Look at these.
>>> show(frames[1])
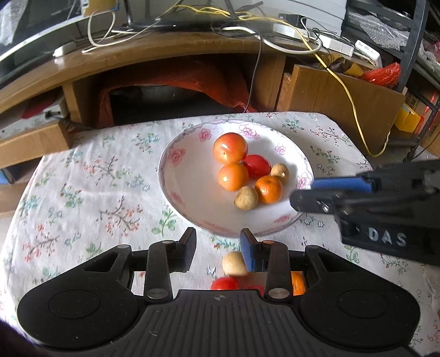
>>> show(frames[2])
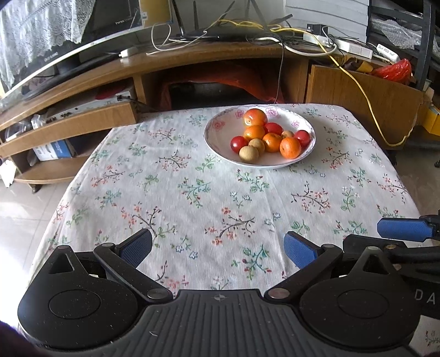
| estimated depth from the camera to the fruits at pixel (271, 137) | 300 mm |
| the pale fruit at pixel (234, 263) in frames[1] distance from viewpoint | 171 mm |
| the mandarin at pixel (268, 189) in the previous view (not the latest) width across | 30 mm |
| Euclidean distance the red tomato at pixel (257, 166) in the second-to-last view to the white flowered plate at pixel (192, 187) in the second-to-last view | 79 mm |
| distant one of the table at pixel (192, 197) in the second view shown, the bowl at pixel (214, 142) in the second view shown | The bowl |
